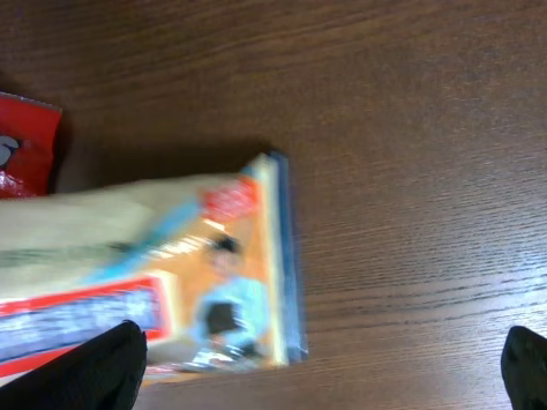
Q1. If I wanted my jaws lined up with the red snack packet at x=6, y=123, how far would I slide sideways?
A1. left 7 in

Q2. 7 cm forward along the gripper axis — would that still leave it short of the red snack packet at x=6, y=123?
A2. yes

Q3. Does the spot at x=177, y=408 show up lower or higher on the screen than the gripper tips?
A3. lower

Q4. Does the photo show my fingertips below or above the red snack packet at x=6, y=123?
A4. below

